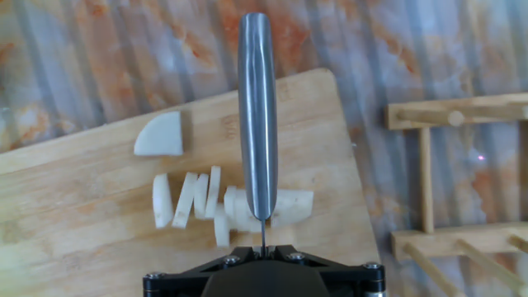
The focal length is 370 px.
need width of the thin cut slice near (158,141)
That'd be about 33 millimeters.

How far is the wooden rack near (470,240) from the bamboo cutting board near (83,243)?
About 332 millimeters.

